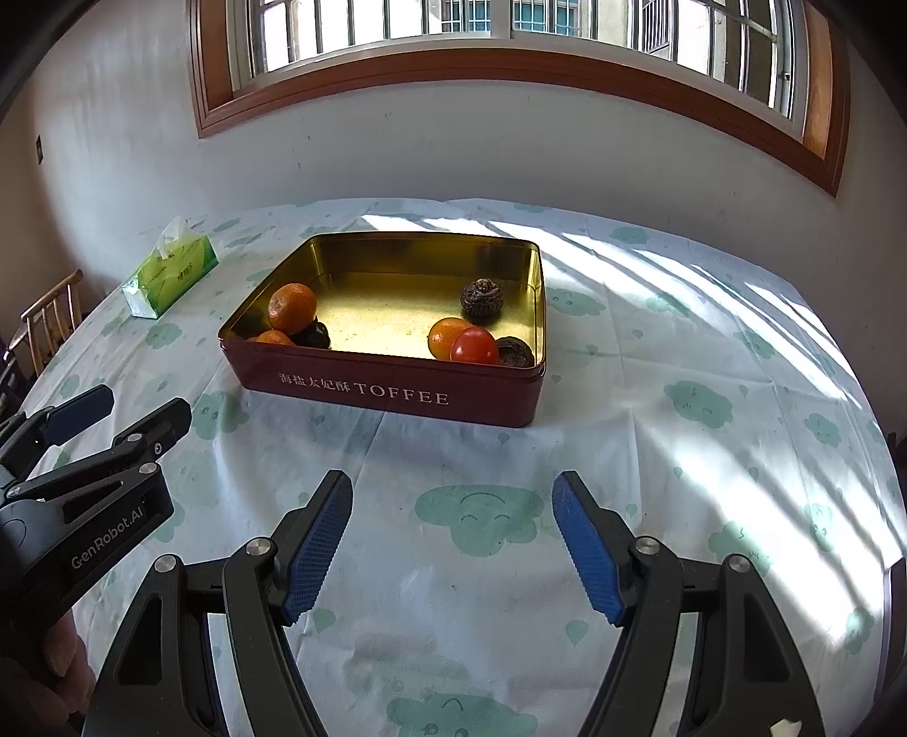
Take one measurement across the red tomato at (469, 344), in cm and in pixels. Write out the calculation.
Physical size ≈ 2.7 cm
Opposite edges: (452, 343), (497, 347)
Size in the image = sqrt((497 - 452)^2 + (347 - 343)^2) = 45 px
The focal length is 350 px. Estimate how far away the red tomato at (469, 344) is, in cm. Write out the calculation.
Distance = focal length * physical size / size in the image = 350 * 2.7 / 45 = 21.0 cm
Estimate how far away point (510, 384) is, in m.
0.194
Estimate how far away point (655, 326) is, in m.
0.294
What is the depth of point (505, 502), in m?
0.186
